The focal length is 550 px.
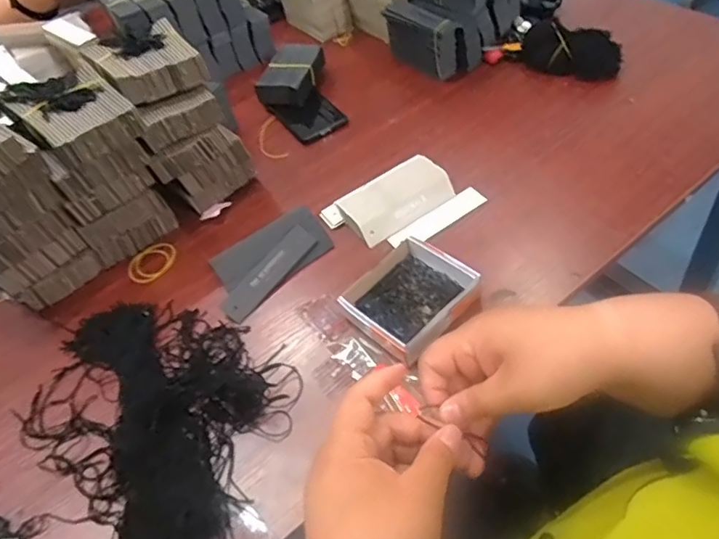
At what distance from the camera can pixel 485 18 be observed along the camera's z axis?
804 millimetres

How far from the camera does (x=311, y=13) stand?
934 mm

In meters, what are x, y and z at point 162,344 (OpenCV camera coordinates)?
(-0.203, 0.077, 0.608)

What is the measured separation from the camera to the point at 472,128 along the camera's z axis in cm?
73.6

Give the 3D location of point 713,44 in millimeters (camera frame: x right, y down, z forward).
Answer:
(528, -336, 741)

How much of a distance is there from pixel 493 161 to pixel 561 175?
0.091m

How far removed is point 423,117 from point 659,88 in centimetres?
38.3

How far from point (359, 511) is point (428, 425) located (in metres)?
0.076

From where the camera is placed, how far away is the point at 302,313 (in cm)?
60.3

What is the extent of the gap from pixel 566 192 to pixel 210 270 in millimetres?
433

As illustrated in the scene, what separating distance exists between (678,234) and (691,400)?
1189mm

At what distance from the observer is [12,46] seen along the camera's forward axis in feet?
3.292

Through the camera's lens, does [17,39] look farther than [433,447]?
Yes

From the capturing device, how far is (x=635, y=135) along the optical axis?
0.653 meters

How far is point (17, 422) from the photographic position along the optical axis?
591 mm

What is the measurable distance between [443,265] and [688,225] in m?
1.021

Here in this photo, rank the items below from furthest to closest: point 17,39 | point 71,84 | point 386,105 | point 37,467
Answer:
point 17,39
point 386,105
point 71,84
point 37,467

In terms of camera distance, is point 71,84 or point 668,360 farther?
point 71,84

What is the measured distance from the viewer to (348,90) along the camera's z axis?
33.98 inches

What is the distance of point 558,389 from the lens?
314 mm

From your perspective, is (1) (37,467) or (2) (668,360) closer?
(2) (668,360)

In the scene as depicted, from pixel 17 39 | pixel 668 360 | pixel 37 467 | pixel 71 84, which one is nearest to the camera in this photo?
pixel 668 360

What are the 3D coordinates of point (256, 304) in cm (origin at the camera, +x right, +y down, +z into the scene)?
(-11.1, 3.7, 62.0)
